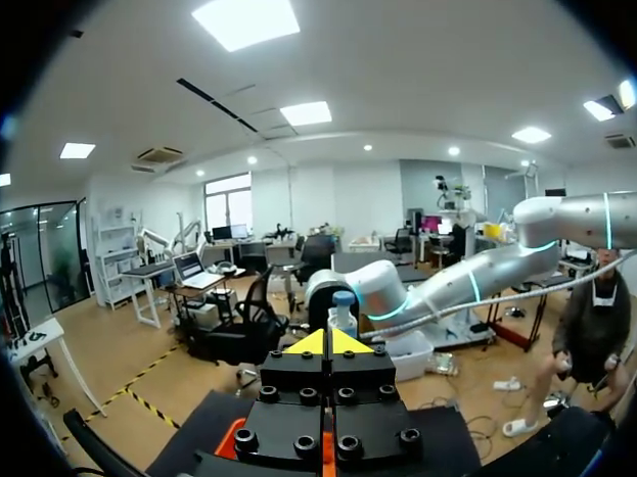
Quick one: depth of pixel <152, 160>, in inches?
117.9

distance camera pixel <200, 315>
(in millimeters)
2059

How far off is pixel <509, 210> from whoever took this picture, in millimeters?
4126

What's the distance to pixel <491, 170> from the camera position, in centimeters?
418.2

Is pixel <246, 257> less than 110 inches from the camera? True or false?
false

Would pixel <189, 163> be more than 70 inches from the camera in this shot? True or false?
true

